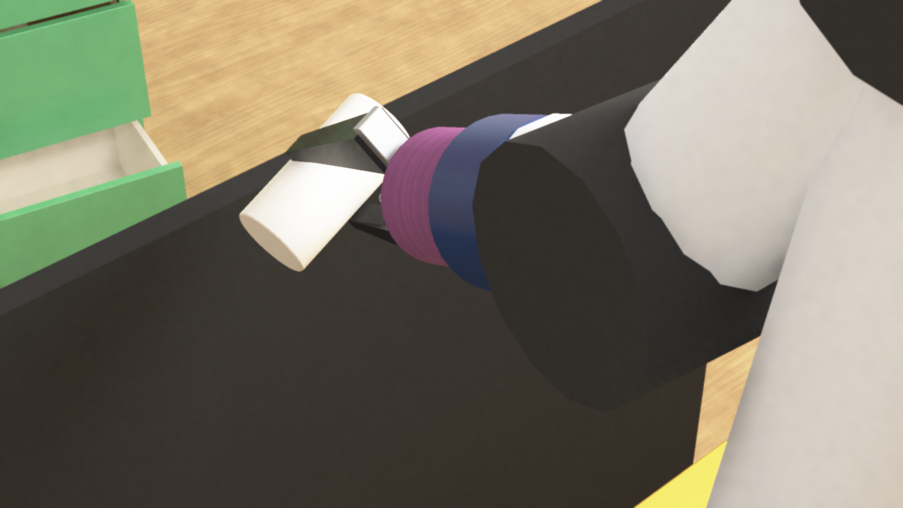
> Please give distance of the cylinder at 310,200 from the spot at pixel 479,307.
40.5 centimetres
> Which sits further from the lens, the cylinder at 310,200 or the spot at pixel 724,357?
the spot at pixel 724,357
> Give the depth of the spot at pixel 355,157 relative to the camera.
67.3 centimetres
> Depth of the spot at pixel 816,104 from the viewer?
39.1 centimetres
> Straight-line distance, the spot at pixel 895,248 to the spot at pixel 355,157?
32.7 centimetres
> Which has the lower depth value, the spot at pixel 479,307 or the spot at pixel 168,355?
the spot at pixel 168,355
